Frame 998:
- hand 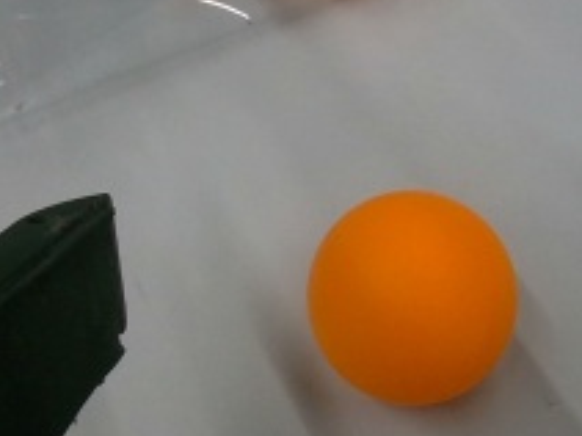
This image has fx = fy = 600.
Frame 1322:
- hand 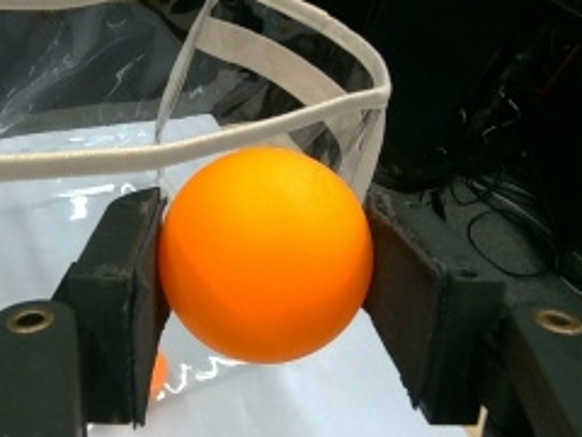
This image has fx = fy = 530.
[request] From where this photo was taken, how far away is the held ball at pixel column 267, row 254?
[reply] around 75 mm
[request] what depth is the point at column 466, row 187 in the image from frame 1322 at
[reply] around 1870 mm
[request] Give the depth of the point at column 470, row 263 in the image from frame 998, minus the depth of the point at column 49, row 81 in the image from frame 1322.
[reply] -214 mm
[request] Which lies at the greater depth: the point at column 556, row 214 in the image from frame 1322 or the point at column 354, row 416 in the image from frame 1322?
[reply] the point at column 556, row 214 in the image from frame 1322
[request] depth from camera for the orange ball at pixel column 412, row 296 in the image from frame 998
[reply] around 100 mm
